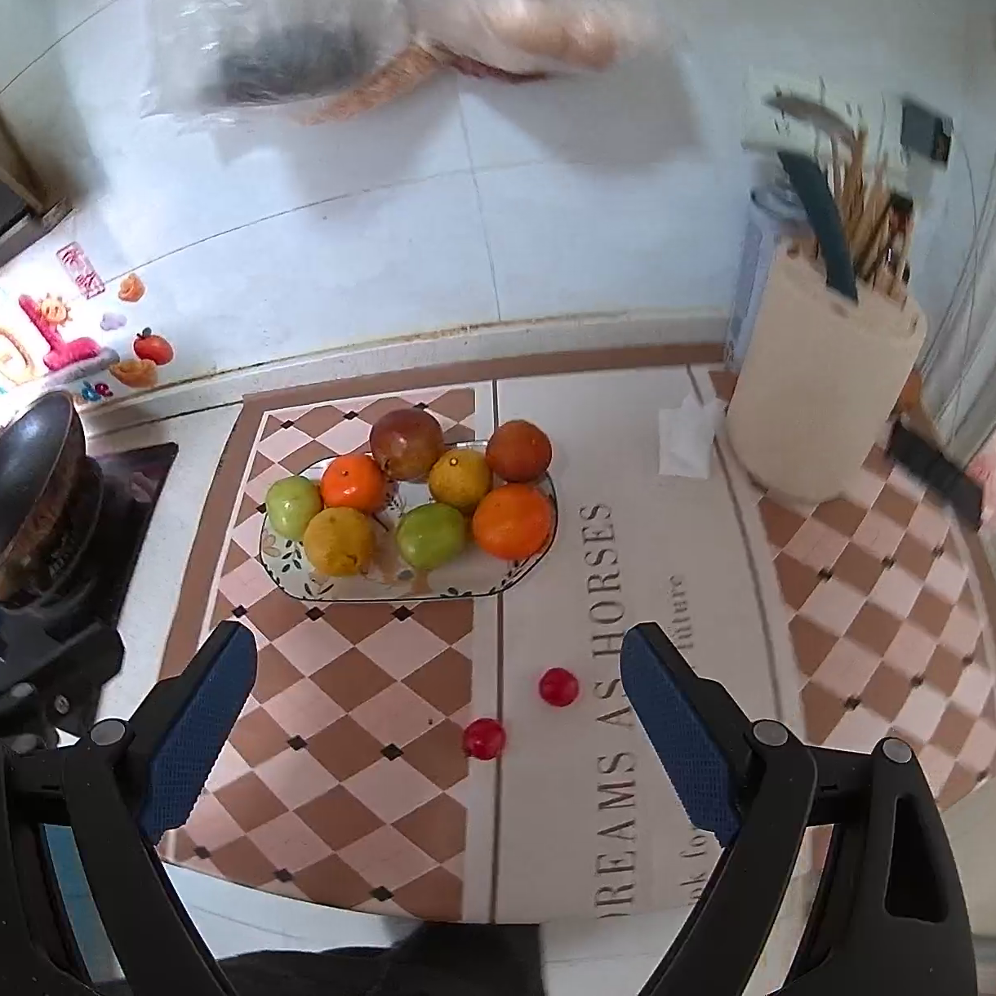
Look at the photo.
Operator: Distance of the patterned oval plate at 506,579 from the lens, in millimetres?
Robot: Roughly 408mm.
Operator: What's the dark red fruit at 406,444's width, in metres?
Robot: Roughly 0.065m.
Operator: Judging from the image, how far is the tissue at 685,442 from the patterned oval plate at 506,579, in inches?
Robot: Roughly 8.7in.
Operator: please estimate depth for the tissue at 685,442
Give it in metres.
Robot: Roughly 0.444m.
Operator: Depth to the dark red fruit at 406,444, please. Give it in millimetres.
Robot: Roughly 439mm.
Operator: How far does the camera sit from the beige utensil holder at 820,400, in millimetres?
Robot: Roughly 312mm.
